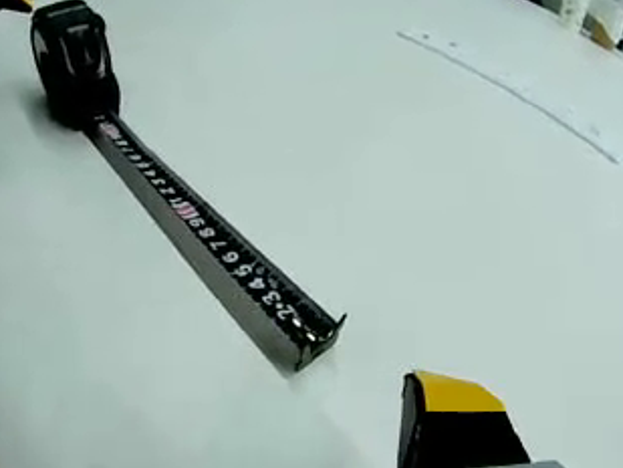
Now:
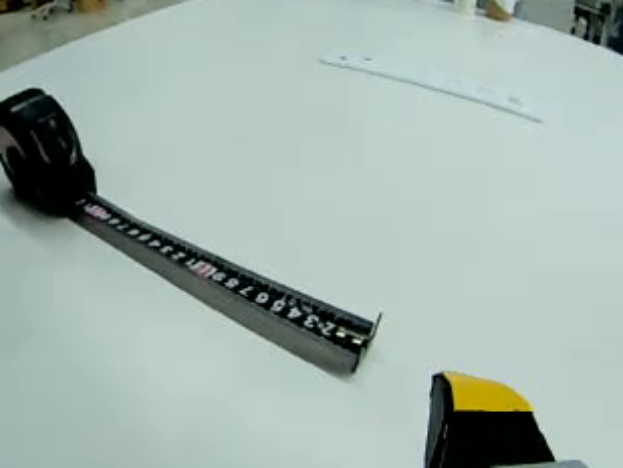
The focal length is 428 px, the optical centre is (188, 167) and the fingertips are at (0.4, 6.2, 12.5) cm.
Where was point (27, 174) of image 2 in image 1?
[53, 80]
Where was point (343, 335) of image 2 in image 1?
[299, 325]
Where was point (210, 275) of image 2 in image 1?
[189, 218]
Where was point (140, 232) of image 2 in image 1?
[141, 159]
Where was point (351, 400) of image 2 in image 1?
[290, 399]
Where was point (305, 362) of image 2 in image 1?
[252, 342]
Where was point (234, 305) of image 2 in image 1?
[201, 258]
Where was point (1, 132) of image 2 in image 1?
[36, 35]
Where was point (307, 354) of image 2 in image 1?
[257, 334]
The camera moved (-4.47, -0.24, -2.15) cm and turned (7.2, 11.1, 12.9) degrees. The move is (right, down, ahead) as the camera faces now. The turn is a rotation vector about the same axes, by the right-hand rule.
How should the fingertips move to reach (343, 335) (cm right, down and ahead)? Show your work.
In image 1: (299, 325)
Lens distortion: too large to triangulate
Depth by eye ≈ 18.5 cm
Right of the camera ≈ 7.4 cm
Down from the camera ≈ 8.1 cm
From the fingertips = (right, down, depth) - fingertips = (7.4, 8.1, 18.5) - (0.4, 6.2, 12.5) = (7.0, 1.9, 6.0) cm
Between the fingers? no
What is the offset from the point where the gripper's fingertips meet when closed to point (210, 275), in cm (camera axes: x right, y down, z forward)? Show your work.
In image 1: (189, 218)
Lens distortion: small
With the camera's turn undone = (189, 218) rotated by (-7.2, -11.1, -12.9) degrees = (123, 283)
Disparity in x = 123 - 210 = -87 px
Pixels from centre = 123 - 188 = -65 px
Depth = (focal length * move right - pixels from centre * move ahead) / disparity = (428 * (-4.47) - (-65) * (-2.15)) / (-87) = (-1913.16 - 139.75) / (-87) = -2052.91 / (-87) = 23.6 cm
Right of the camera = (x - centre x) * depth / focal length = (210 - 188) * 23.6 / 428 = 1.2 cm
Down from the camera = (y - centre y) * depth / focal length = (275 - 167) * 23.6 / 428 = 6.0 cm
From the fingertips = (right, down, depth) - fingertips = (1.2, 6.0, 23.6) - (0.4, 6.2, 12.5) = (0.8, -0.2, 11.1) cm
Between the fingers? no
